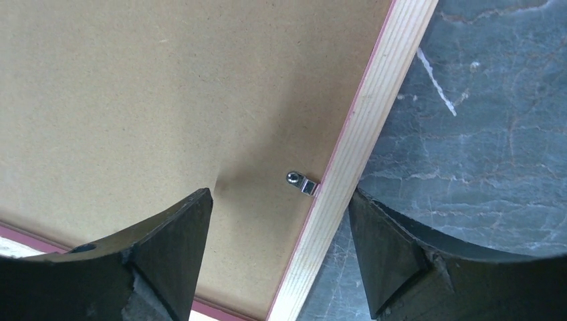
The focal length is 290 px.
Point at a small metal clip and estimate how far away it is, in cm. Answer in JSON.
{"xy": [296, 178], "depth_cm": 15.8}
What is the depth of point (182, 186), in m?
0.171
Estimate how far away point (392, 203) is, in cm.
15.7
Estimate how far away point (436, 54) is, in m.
0.134
